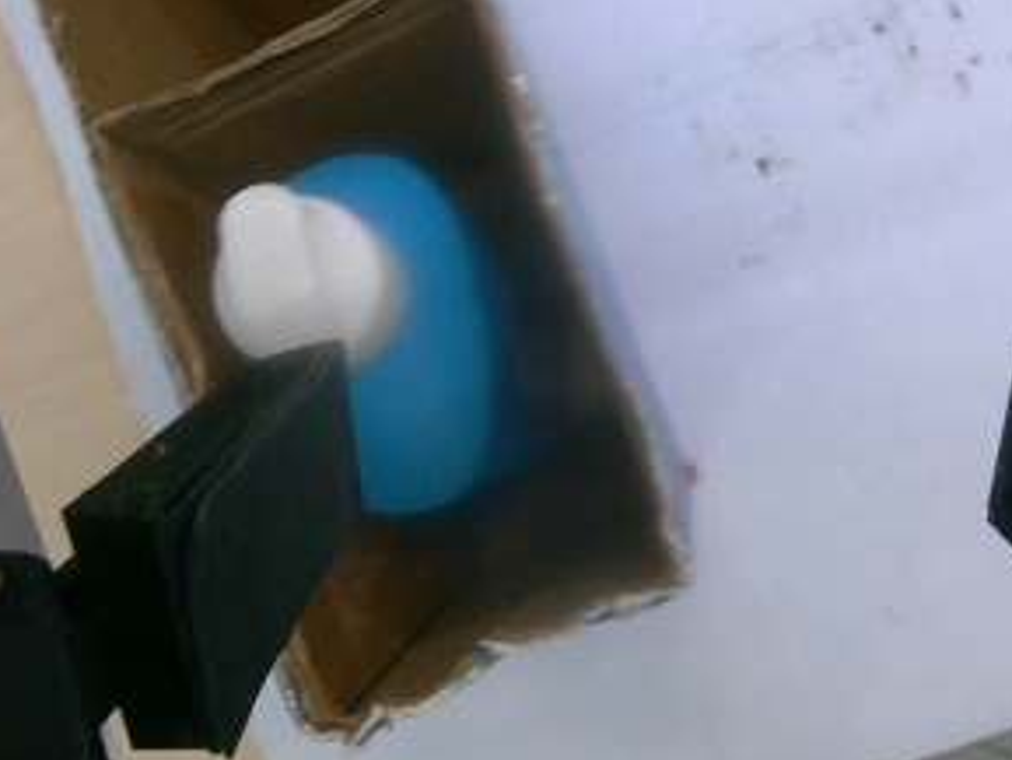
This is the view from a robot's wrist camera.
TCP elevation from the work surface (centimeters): 21.3
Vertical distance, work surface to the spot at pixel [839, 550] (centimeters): 0.0
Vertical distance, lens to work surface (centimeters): 32.7
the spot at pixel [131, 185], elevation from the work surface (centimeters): 16.0
